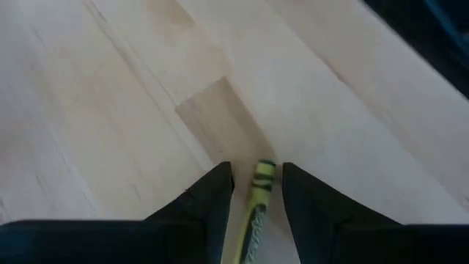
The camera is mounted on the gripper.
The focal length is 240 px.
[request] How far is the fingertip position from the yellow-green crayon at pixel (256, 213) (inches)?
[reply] about 0.7 in
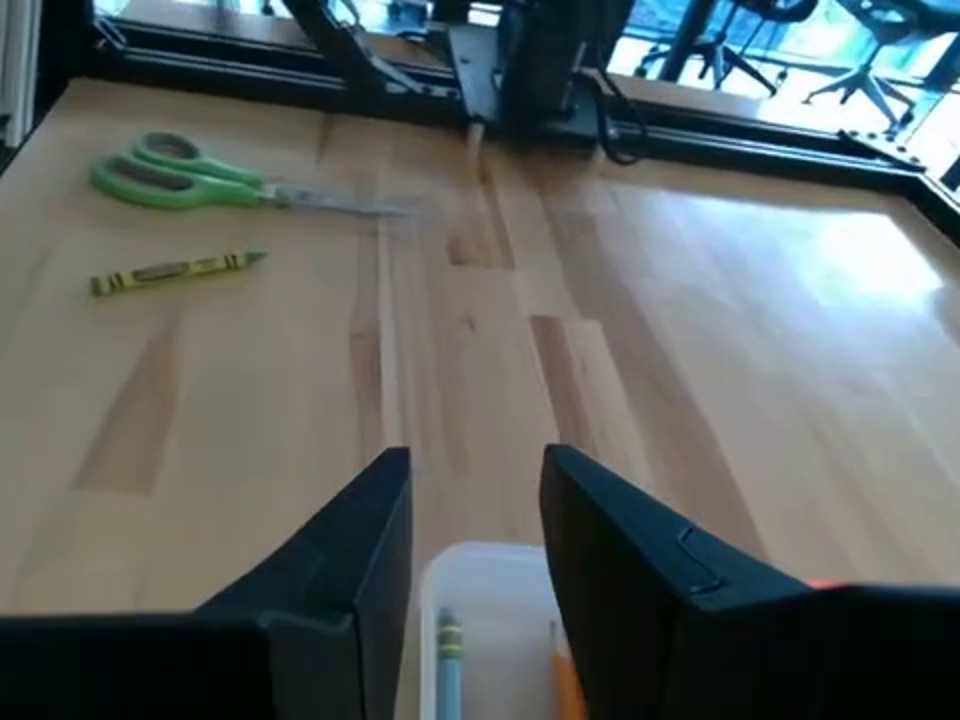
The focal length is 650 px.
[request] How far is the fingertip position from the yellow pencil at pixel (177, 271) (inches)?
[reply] about 10.9 in
